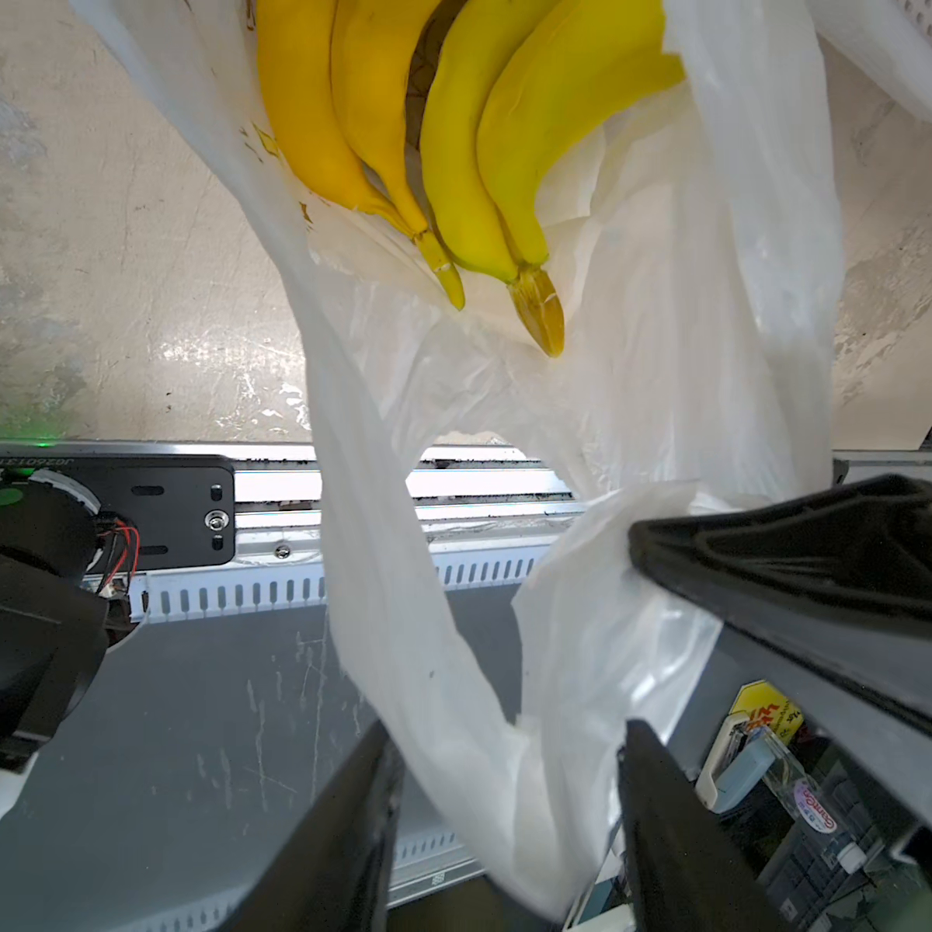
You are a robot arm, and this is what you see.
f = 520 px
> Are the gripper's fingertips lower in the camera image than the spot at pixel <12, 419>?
Yes.
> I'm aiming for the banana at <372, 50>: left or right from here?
Left, that's it.
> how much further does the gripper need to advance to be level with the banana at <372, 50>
Approximately 8.0 inches.
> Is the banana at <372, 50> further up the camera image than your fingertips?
Yes.
